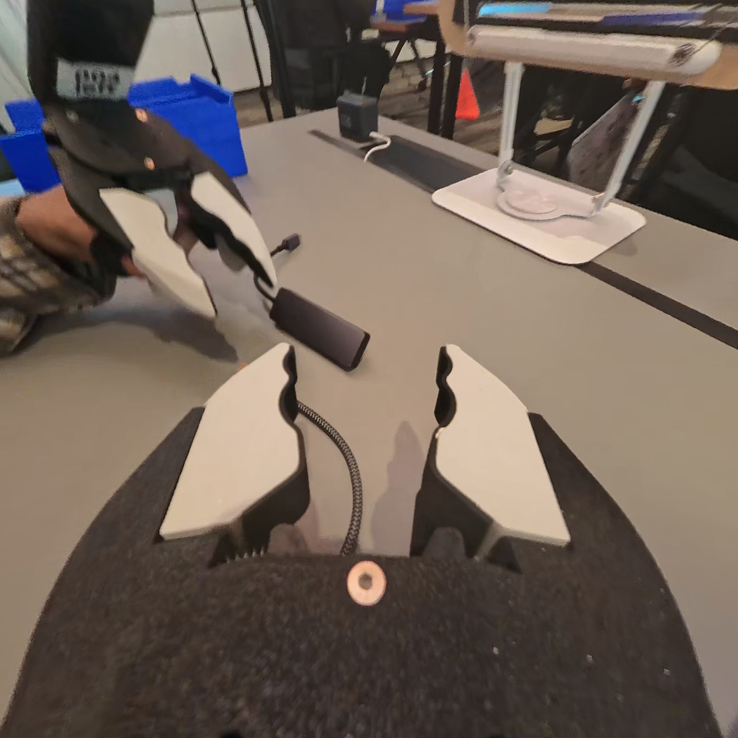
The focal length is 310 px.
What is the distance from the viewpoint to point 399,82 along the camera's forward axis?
4.095m

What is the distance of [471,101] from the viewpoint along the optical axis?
10.107ft

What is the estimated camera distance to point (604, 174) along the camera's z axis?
1.371 metres

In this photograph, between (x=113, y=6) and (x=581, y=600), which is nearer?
(x=581, y=600)

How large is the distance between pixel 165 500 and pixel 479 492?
6.7 cm

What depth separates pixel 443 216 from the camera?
0.405 metres

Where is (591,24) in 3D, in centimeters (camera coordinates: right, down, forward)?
(18.3, -28.3, 25.5)

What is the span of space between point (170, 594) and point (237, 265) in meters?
0.261

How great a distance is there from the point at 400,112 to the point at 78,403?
165.04 inches

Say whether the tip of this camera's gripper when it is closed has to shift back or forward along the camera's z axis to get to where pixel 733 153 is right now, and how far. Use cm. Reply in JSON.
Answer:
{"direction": "forward", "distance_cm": 57.8}

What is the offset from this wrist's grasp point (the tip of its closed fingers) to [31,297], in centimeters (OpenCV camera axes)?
(-26.2, -4.6, 9.7)

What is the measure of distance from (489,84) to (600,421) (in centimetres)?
297.6

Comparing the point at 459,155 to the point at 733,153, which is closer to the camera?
the point at 459,155

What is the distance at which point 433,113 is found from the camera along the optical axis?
2260 millimetres

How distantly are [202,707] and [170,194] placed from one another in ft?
0.967

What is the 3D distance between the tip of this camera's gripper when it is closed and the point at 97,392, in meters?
0.247

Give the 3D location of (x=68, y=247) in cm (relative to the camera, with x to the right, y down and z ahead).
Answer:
(-22.2, -9.0, 22.9)

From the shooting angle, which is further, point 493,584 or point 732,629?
point 732,629

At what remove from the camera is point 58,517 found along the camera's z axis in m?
0.192

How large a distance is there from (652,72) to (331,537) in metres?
0.409

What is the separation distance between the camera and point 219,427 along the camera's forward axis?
0.083 metres

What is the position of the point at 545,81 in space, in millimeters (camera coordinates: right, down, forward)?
(983, -1606, 1728)

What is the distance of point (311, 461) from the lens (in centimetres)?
20.8

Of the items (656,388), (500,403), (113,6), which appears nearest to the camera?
(500,403)

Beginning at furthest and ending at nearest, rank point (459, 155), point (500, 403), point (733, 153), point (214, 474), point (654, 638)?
1. point (733, 153)
2. point (459, 155)
3. point (500, 403)
4. point (214, 474)
5. point (654, 638)

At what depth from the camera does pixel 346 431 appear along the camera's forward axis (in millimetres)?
221

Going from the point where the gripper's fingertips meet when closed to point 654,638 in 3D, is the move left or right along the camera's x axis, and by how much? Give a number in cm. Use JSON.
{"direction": "right", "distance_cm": 4.3}
